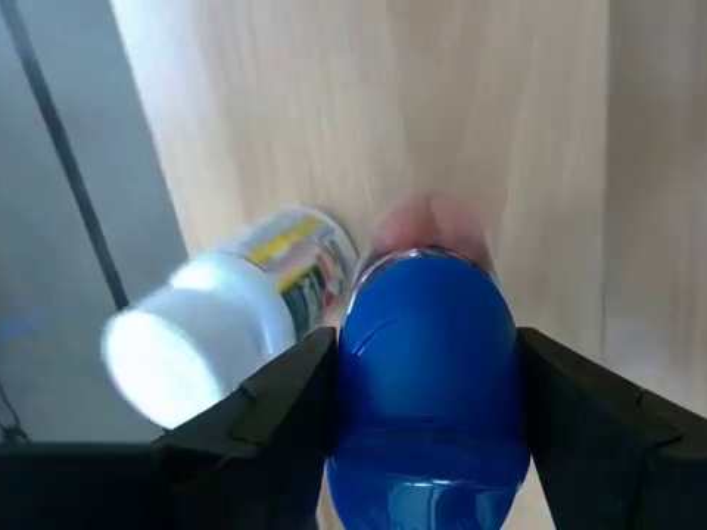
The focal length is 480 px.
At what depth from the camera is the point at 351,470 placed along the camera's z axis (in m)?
0.09

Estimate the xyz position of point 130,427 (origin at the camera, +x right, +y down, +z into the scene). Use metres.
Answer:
(-0.882, 0.648, 1.948)

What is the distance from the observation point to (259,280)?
0.16 meters

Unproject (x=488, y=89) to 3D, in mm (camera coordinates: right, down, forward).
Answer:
(45, -58, 155)

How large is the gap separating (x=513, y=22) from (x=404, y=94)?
42mm

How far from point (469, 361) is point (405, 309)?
0.01m

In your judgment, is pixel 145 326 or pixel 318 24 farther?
pixel 318 24

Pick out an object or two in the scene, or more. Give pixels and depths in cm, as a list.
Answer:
- white cap (209,317): 14.8 cm

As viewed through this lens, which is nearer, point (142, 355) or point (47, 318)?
point (142, 355)

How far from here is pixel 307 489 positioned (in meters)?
0.08

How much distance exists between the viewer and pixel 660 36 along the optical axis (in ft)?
0.54

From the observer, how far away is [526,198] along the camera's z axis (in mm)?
164

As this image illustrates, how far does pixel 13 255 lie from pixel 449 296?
2.08m

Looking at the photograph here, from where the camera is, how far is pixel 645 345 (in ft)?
0.69

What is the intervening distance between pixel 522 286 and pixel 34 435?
8.982 ft

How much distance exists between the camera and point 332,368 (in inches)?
3.58

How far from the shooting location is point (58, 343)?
1.90 metres

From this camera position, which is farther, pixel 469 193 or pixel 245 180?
pixel 245 180
